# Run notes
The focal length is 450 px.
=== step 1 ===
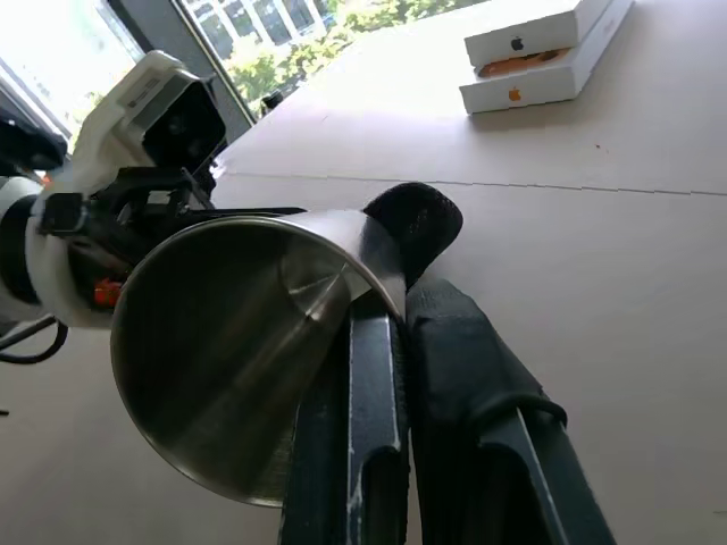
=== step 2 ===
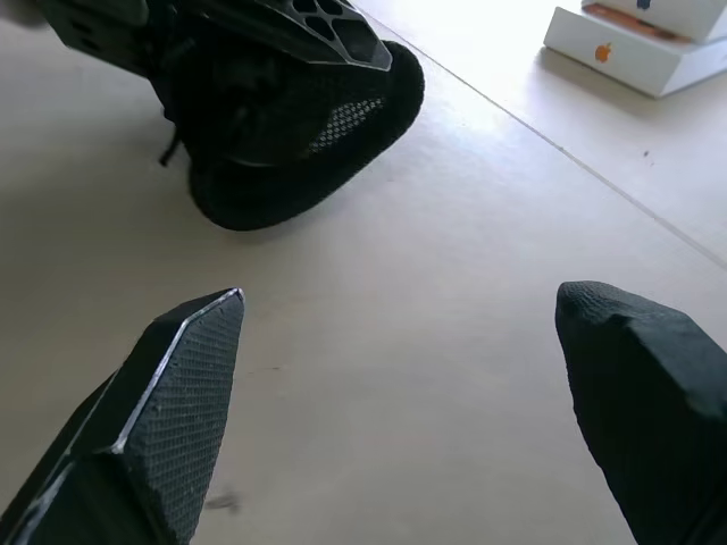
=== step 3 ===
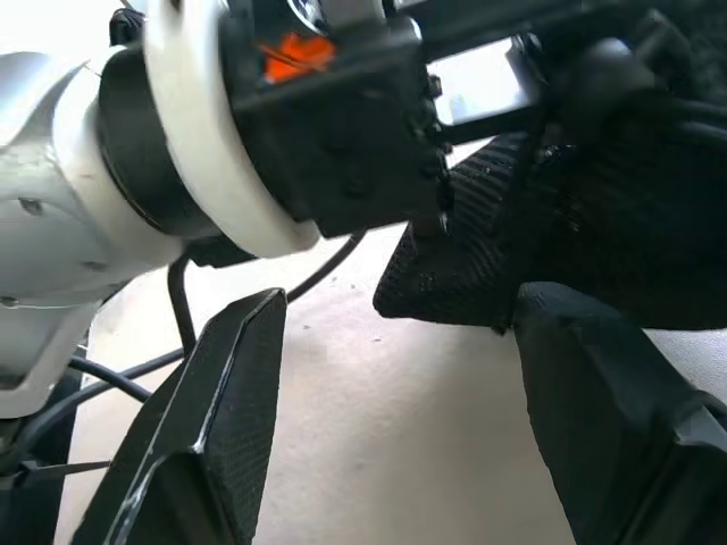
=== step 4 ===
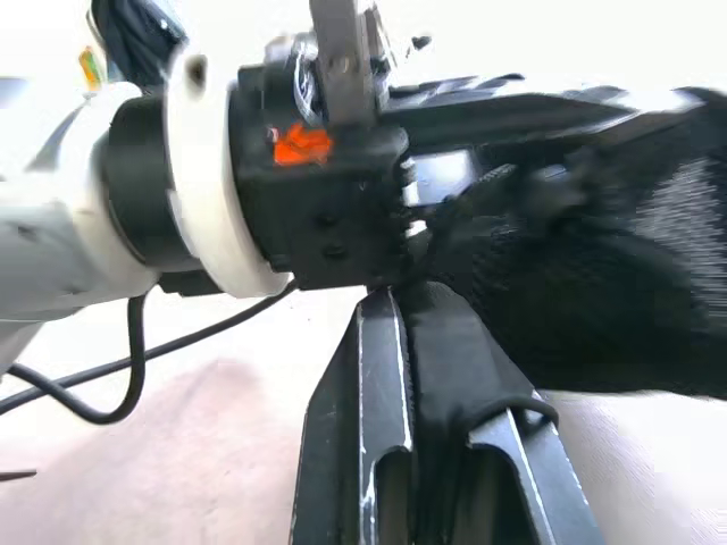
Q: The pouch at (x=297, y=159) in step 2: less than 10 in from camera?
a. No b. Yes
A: b
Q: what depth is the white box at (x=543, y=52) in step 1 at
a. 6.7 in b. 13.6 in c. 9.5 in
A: b
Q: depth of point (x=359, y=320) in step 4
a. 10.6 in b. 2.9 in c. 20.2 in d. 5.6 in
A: b
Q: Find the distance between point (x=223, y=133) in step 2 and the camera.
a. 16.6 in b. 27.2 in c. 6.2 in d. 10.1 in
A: c
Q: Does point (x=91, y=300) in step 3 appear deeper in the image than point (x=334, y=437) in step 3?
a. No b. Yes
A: a
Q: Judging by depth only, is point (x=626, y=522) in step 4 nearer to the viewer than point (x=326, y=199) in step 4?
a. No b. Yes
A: a
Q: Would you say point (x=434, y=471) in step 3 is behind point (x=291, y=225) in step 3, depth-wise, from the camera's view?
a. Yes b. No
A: a
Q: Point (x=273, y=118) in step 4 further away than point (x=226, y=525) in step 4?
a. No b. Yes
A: a
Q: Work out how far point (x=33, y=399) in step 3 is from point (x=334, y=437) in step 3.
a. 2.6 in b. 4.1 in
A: b
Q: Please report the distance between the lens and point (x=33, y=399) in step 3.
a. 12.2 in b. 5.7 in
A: b
